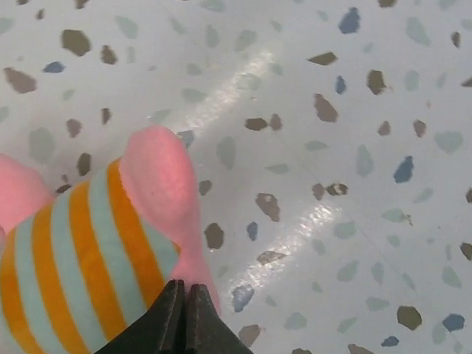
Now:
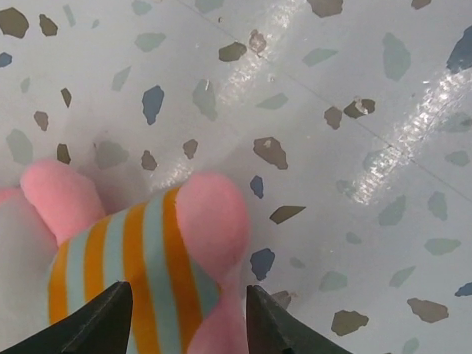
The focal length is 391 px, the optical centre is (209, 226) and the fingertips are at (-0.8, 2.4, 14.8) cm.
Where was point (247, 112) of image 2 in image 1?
[257, 170]
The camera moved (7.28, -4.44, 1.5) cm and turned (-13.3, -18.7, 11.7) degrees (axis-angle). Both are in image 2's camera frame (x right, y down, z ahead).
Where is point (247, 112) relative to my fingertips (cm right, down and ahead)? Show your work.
In image 1: (257, 170)
Lens distortion: small
With the camera's turn undone = (257, 170) rotated by (13.3, 18.7, -11.7) degrees = (380, 36)
Shift in x = 380 - 247 = 133 px
Pixels from centre = 380 - 209 = 171 px
Depth = (focal length · move right - pixels from centre · move ahead) / shift = (391 · 7.28 - 171 · 1.5) / 133 = (2846.48 - 256.5) / 133 = 2589.98 / 133 = 19.5 cm
Right of the camera = (x - centre x) · depth / focal length = (247 - 209) · 19.5 / 391 = 1.9 cm
Down from the camera = (y - centre y) · depth / focal length = (112 - 226) · 19.5 / 391 = -5.7 cm
Offset = (right, down, depth) - fingertips = (1.9, -5.7, 19.5) - (-0.8, 2.4, 14.8) = (2.7, -8.1, 4.7) cm
Would closing now pinch that exact spot? no
